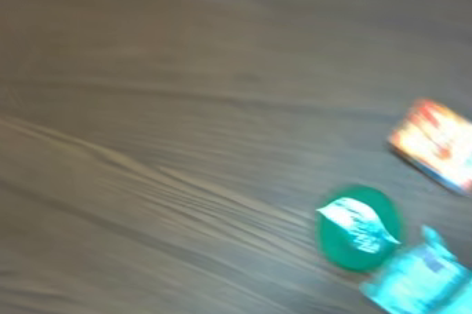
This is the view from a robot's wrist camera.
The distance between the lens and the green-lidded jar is 33.4 cm.
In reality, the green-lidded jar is 6.3 cm wide.
